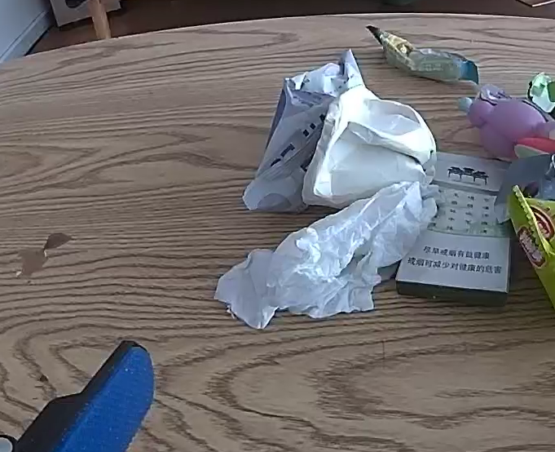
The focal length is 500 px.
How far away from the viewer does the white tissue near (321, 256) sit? 21.9 cm
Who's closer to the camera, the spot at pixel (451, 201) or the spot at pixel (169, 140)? The spot at pixel (451, 201)
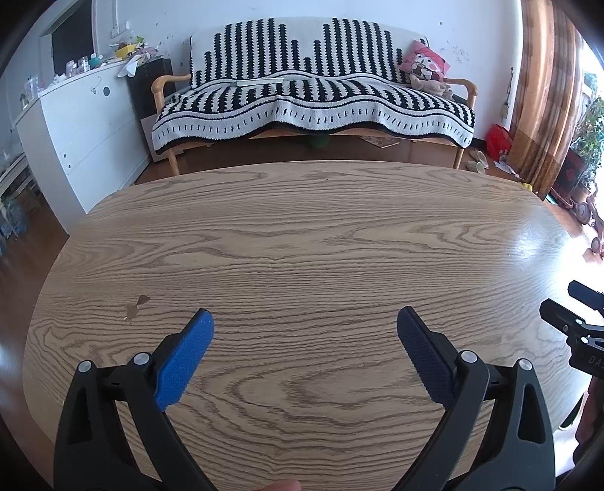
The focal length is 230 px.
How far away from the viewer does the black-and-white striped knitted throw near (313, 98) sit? 83.1 cm
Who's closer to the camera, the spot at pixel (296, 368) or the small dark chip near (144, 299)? The spot at pixel (296, 368)
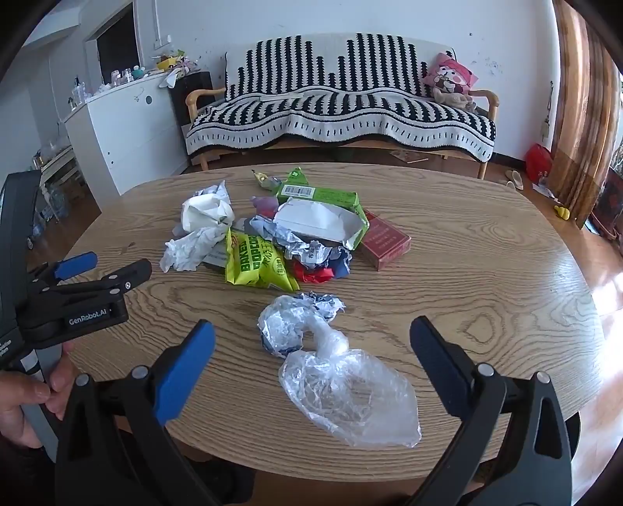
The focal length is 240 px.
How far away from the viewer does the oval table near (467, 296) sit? 24.5 cm
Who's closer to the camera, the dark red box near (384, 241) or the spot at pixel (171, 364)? The spot at pixel (171, 364)
